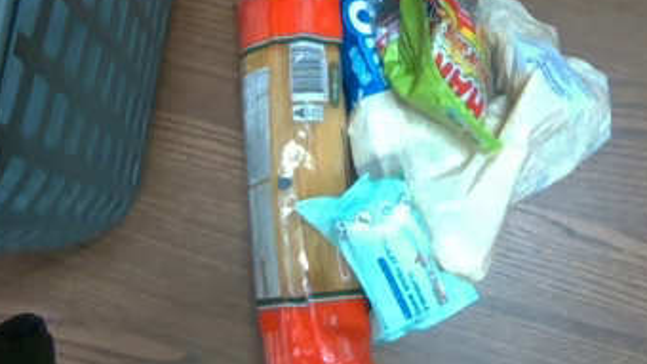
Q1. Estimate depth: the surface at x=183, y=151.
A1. About 48 centimetres

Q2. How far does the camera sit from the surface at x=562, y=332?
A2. About 44 centimetres

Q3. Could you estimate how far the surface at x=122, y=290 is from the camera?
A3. About 46 centimetres

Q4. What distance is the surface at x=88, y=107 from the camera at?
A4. About 33 centimetres

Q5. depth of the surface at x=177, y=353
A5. About 45 centimetres

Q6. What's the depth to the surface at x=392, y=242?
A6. About 40 centimetres

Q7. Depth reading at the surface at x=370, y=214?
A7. About 39 centimetres

